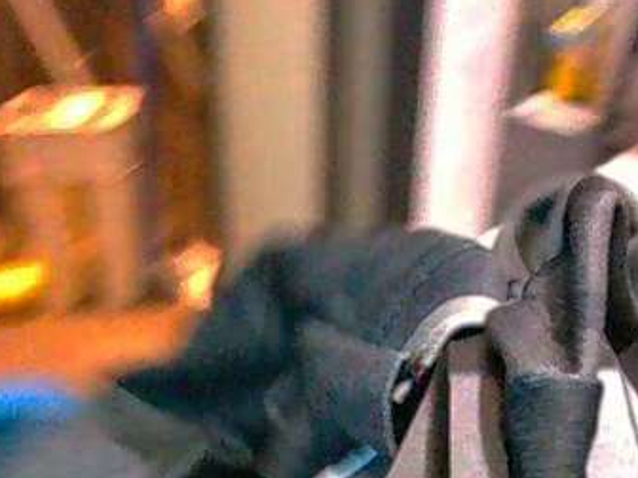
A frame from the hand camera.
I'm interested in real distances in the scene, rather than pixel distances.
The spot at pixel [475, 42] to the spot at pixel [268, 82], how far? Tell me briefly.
About 29.5 centimetres, straight-line.
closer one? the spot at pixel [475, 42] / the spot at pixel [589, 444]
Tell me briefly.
Looks like the spot at pixel [589, 444].
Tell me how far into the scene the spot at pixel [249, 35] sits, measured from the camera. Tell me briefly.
Estimated at 102.9 centimetres.
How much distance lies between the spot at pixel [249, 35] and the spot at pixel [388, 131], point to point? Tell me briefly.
22.2 centimetres
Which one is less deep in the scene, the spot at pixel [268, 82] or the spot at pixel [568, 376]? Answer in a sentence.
The spot at pixel [568, 376] is in front.
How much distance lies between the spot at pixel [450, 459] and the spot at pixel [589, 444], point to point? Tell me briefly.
Estimated: 1.4 centimetres.
